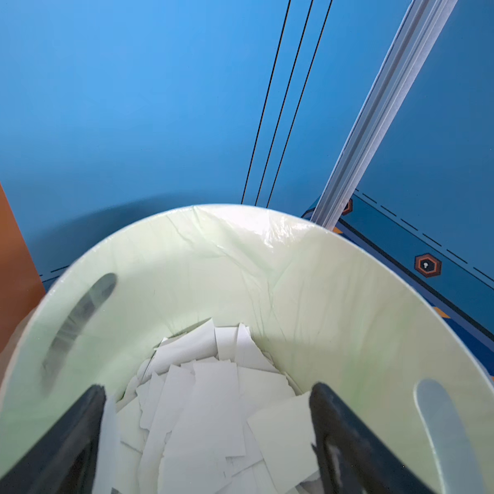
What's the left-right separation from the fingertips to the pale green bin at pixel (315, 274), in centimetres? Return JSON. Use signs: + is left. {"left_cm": -10}
